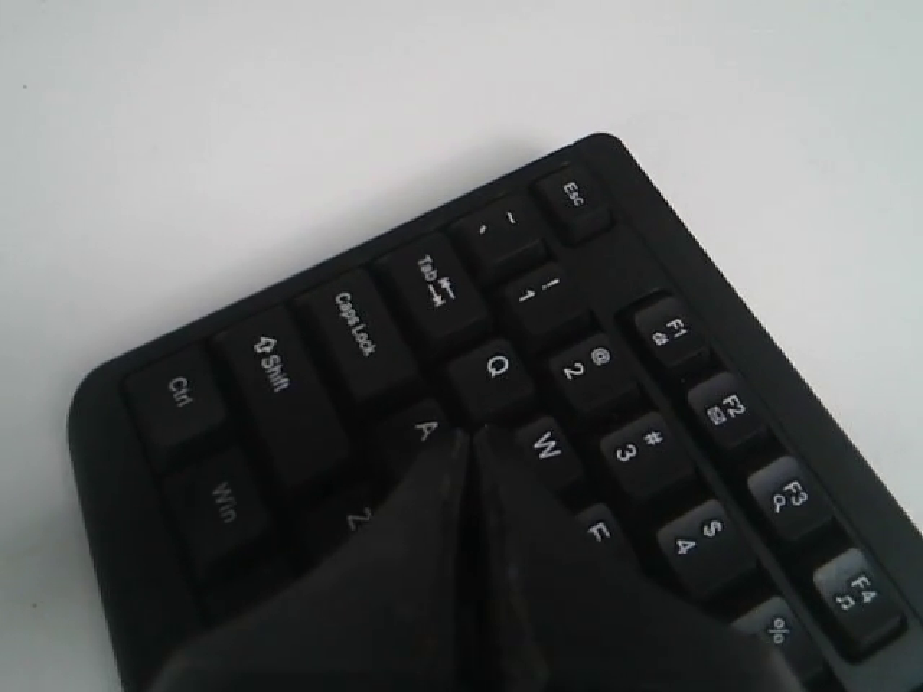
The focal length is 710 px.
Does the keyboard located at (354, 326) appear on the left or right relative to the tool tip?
left
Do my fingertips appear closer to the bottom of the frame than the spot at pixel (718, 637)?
no
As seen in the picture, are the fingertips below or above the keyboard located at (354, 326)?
below
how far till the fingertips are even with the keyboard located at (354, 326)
38mm
